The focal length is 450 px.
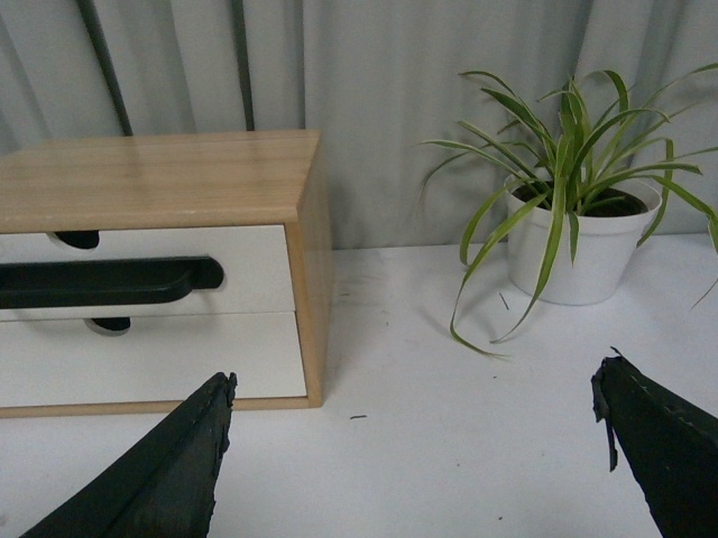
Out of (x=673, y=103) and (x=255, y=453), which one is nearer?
(x=255, y=453)

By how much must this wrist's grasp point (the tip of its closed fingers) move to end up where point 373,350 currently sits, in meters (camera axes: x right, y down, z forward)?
(0.008, 0.066, 0.419)

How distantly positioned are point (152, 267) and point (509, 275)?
473mm

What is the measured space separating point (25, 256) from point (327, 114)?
389 mm

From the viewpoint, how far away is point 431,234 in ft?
2.375

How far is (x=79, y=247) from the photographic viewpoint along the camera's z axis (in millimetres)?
341

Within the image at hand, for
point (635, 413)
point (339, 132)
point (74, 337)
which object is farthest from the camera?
point (339, 132)

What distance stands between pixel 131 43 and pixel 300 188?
341mm

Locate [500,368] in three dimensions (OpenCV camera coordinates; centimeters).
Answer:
(15.4, 10.2, 48.6)

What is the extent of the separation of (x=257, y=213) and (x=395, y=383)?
24.3 cm

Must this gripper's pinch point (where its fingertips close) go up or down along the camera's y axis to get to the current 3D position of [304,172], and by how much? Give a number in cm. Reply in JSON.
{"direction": "up", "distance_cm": 11.5}

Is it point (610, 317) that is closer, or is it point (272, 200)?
point (272, 200)

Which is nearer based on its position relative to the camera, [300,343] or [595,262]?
[300,343]

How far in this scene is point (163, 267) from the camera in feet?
1.107

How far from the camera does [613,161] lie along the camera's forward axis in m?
0.554

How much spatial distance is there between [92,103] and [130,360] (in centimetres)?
36.5

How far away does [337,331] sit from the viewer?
55.4cm

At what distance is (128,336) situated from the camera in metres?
0.388

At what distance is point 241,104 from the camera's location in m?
0.569

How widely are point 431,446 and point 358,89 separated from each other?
44.2cm

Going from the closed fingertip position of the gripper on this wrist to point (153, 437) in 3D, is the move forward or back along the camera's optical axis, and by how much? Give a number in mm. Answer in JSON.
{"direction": "back", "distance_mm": 23}

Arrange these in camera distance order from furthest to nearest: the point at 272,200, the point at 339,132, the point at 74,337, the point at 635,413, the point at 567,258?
the point at 339,132, the point at 567,258, the point at 74,337, the point at 272,200, the point at 635,413

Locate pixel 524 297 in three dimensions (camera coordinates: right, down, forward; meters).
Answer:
(0.222, 0.031, 0.601)

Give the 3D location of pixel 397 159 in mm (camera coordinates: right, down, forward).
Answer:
(55, -165, 643)

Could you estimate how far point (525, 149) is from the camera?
63.4cm

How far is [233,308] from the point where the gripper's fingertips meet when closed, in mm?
294

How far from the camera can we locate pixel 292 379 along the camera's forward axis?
42.2 centimetres
